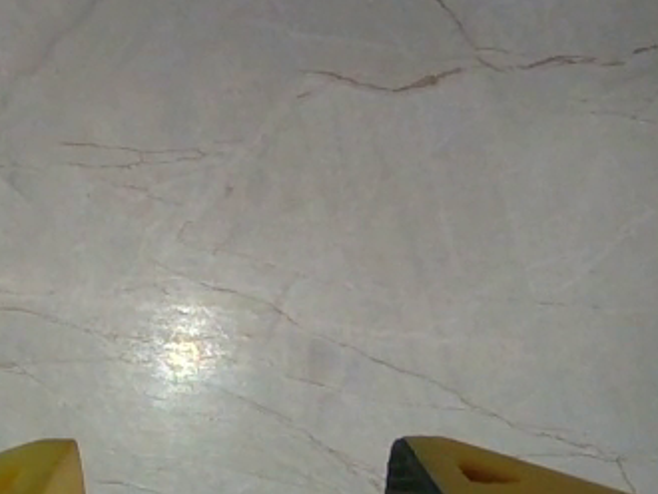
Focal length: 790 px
Pixel (653, 269) — depth (cm)? Leave out the unit. 15.9
I'd like the distance from the camera to pixel (236, 427). I need it in cm. Leave out the unit. 18.0
Determine the distance from pixel (509, 190) to pixel (4, 263). I need it in cm. Leave out the unit. 10.9
How far off is pixel (4, 263) from whoever took this picture (cm)? Leave out the unit. 17.0
Tell me the distance from the viewpoint to pixel (200, 162). I need it in cm. Leave out the unit. 15.8
Distance from camera to pixel (509, 190) minus distance to pixel (449, 453): what is it (cm)? Leave out the unit. 6.7
Estimate the camera's range to pixel (443, 467). I need it in cm. Leave out the unit. 8.4
